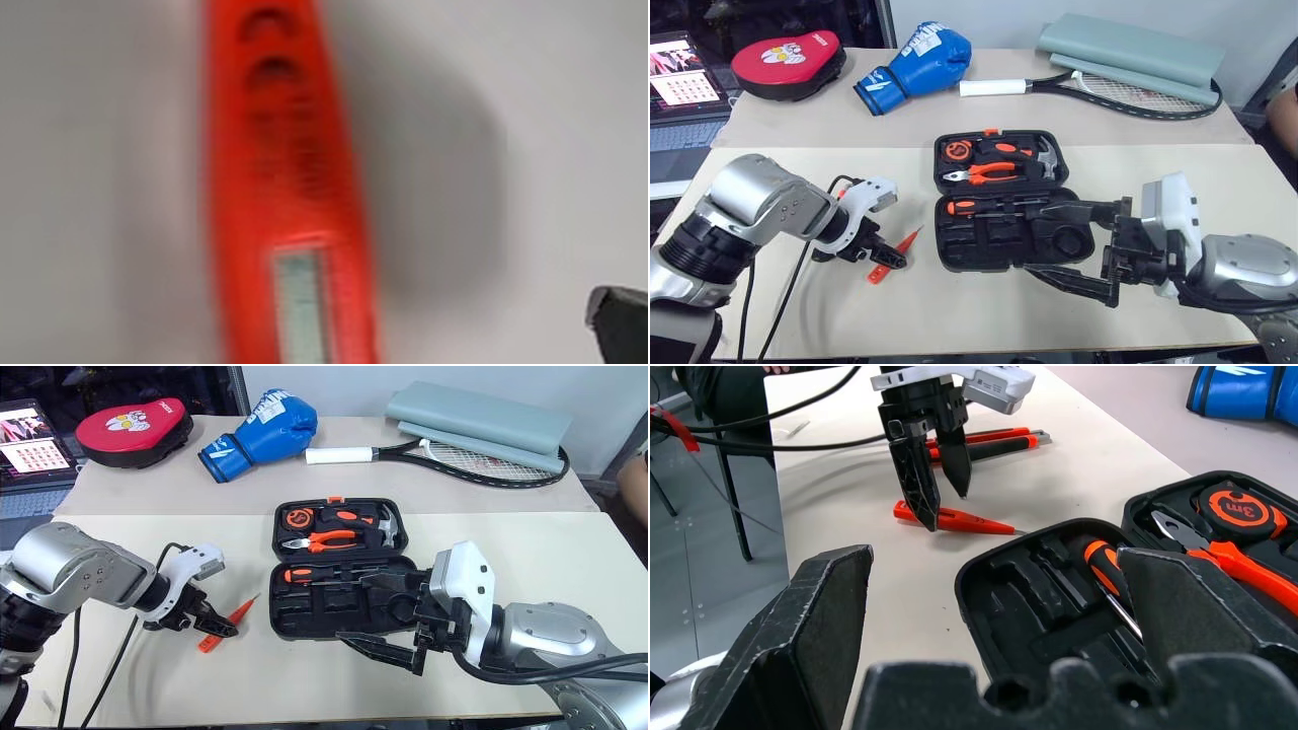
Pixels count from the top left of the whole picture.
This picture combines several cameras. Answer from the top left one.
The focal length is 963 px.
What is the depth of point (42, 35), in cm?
9.7
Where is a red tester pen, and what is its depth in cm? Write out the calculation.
Pixel: (289, 340)
Edges: (209, 199), (356, 183)
Size in the image = sqrt((356 - 209)^2 + (199 - 183)^2) = 148 px
Real size ≈ 1.5 cm
Distance from the camera = focal length * real size / size in the image = 963 * 1.5 / 148 = 9.8 cm
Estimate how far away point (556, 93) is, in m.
0.113
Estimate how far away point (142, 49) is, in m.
0.101
